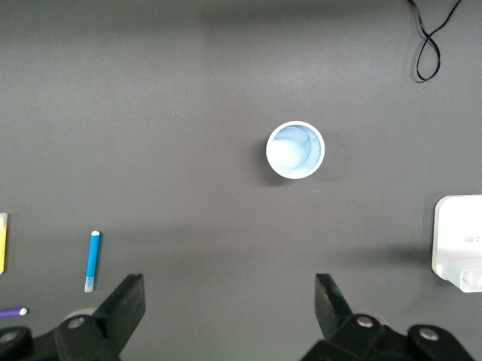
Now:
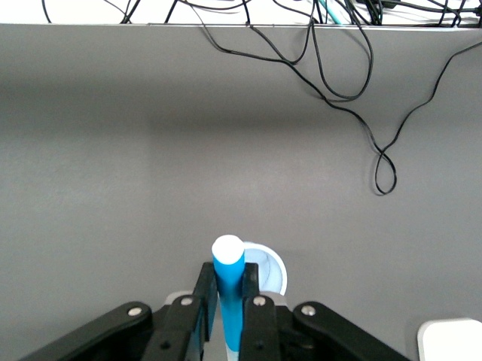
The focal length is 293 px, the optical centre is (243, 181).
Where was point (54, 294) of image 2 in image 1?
[140, 165]
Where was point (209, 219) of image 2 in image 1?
[259, 106]
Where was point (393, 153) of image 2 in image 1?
[440, 37]
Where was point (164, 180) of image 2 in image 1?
[218, 70]
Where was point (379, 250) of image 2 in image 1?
[411, 134]
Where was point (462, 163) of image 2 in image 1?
out of view
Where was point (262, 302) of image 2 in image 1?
on the gripper
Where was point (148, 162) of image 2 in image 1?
[204, 54]
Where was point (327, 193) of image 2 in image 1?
[367, 80]
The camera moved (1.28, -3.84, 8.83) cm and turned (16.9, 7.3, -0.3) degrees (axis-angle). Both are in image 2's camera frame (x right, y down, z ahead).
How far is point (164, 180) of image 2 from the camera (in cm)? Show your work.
Match in image 1: (218, 70)
Lens distortion: small
Corrected for the turn = (218, 70) rotated by (-16.9, -7.3, 0.3) degrees = (183, 160)
Parallax in y = 160 - 180 = -20 px
Pixels from centre = 160 - 181 = -21 px
Depth = (focal length * move down - pixels from centre * move ahead) / parallax = (293 * (-3.84) - (-21) * 8.83) / (-20) = (-1125.12 - (-185.43)) / (-20) = -939.69 / (-20) = 47.0 cm
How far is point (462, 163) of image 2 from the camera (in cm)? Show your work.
Match in image 1: out of view, so can't triangulate
Estimated depth ≈ 53.4 cm
